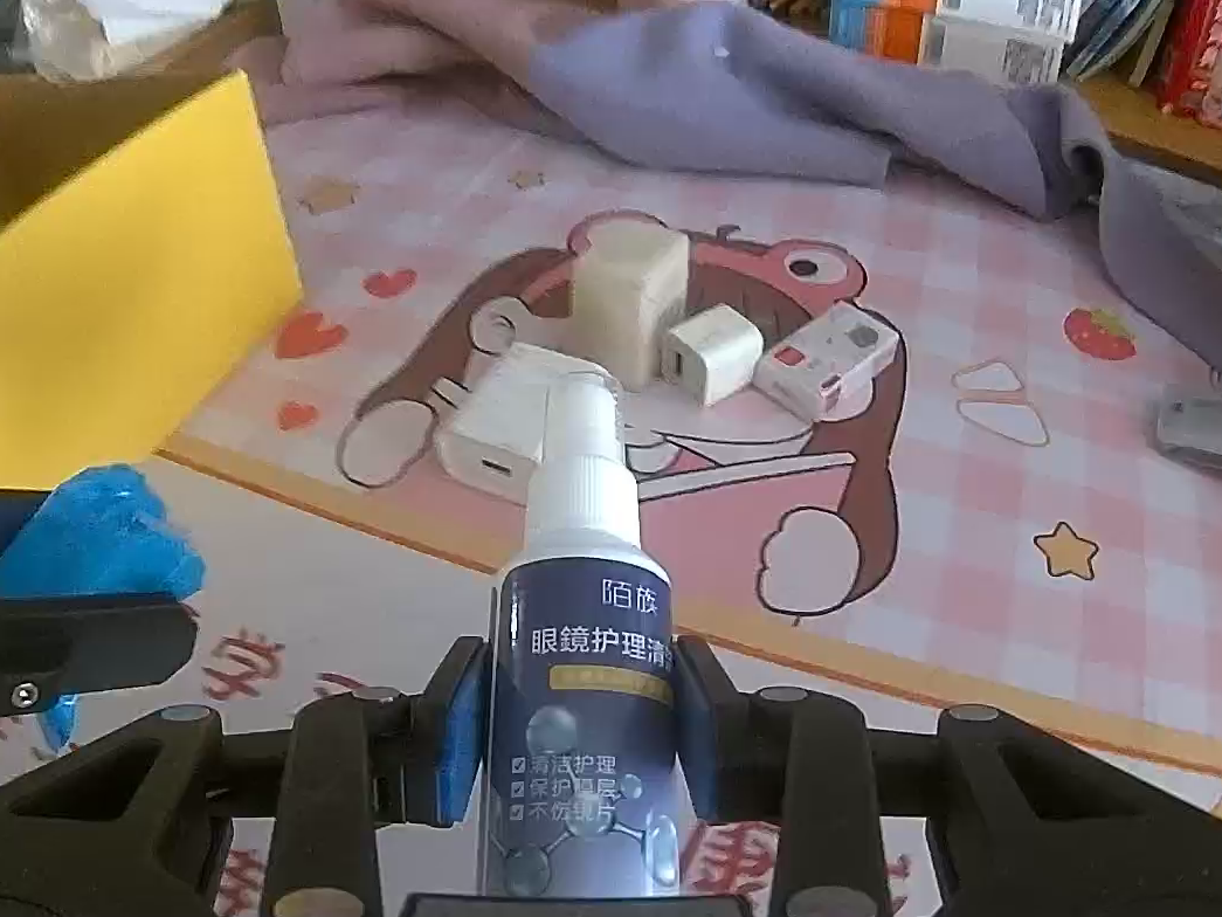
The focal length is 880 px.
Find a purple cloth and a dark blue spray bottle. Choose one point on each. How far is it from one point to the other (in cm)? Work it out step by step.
Purple cloth: at (720, 92), depth ≈ 42.5 cm
Dark blue spray bottle: at (587, 641), depth ≈ 12.4 cm
Offset across the image ≈ 22.6 cm
Depth offset = 42.5 − 12.4 = 30.1 cm
Straight-line distance = √(offset across the image² + depth offset²) = √(22.6² + 30.1²) = 37.6 cm
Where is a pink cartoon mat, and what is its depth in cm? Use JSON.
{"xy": [1012, 324], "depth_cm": 35.7}
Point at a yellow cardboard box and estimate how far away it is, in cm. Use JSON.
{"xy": [77, 302], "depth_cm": 27.2}
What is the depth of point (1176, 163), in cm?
40.7
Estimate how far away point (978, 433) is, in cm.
31.2
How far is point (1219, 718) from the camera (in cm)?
21.8
